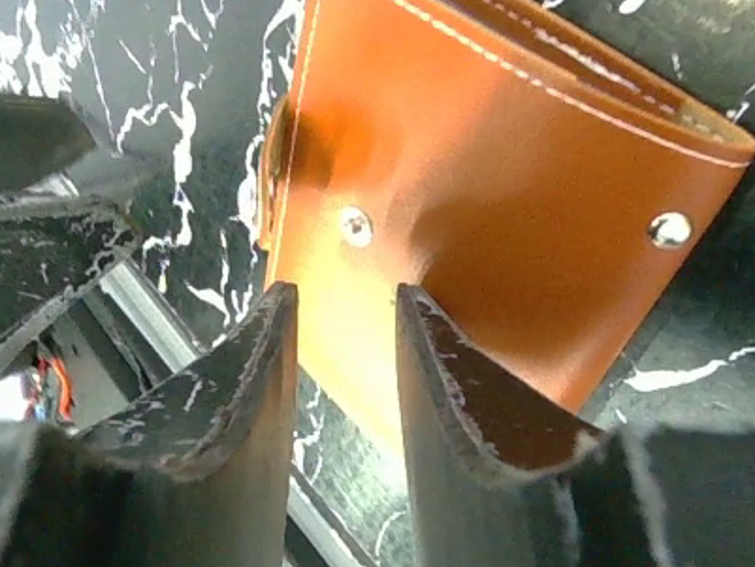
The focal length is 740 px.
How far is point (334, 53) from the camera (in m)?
0.14
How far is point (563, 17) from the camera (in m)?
0.13
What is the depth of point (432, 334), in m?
0.11
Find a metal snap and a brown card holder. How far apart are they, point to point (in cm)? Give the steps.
Metal snap: at (671, 230), depth ≈ 11.2 cm
Brown card holder: at (469, 149), depth ≈ 12.8 cm
Offset across the image ≈ 3.1 cm
Depth offset = 12.8 - 11.2 = 1.6 cm
Distance = √(offset across the image² + depth offset²) = √(3.1² + 1.6²) = 3.5 cm
